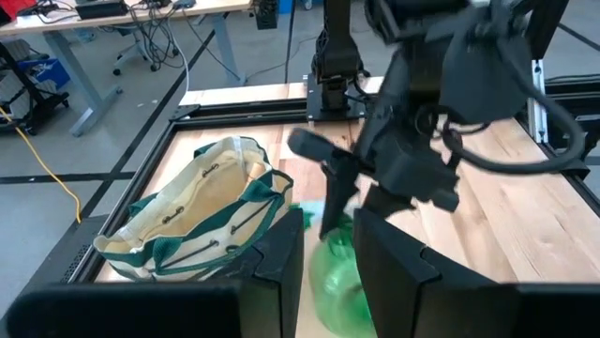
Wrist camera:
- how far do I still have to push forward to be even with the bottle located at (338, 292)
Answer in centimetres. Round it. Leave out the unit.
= 13
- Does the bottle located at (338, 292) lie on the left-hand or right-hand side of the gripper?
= right
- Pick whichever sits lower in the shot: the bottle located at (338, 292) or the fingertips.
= the bottle located at (338, 292)
